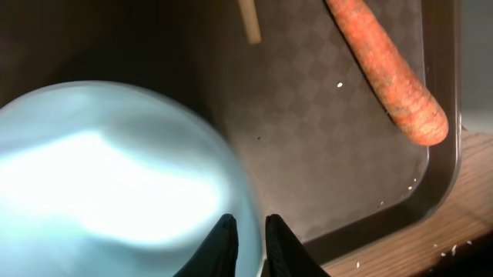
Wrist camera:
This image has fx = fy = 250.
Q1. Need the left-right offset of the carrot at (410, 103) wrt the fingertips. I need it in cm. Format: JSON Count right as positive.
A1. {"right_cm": 10.1}

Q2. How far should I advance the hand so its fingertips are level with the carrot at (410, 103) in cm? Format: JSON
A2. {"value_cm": 7.7}

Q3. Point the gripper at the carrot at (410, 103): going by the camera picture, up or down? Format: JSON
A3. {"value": "up"}

